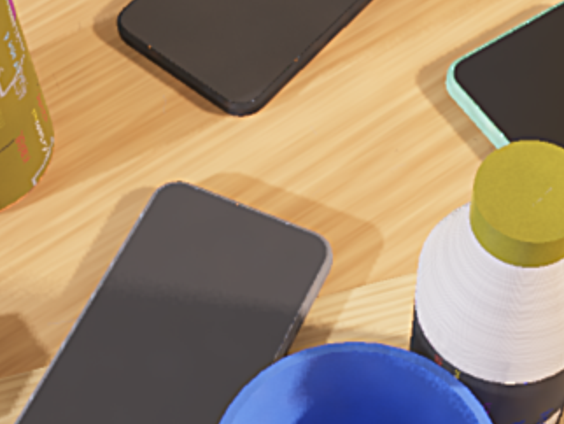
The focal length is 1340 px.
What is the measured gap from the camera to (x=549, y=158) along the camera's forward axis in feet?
1.109

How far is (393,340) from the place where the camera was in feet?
1.553

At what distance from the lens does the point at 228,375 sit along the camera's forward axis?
46.0 cm

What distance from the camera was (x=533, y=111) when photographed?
0.513 metres

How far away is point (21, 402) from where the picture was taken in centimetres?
46.6

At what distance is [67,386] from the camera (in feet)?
1.509

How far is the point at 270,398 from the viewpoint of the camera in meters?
0.386

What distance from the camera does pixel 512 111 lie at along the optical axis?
0.513 meters

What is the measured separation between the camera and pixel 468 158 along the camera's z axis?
51.5 cm
